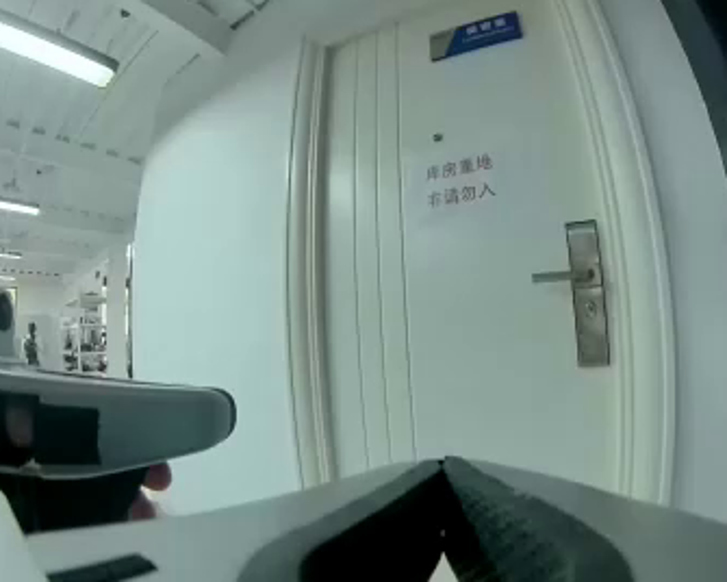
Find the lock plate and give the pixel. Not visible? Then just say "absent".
<582, 294>
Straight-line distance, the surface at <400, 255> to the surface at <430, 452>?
53.6 cm
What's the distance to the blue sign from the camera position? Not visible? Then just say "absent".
82.8 cm
